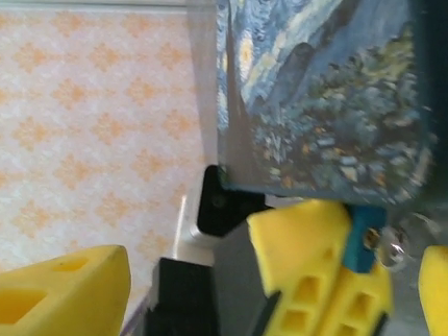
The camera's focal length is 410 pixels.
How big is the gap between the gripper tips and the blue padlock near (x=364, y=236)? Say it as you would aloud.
six centimetres

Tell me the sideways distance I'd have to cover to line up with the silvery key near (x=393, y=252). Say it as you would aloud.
four centimetres to the right

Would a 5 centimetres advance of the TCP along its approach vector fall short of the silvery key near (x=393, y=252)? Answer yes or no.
no

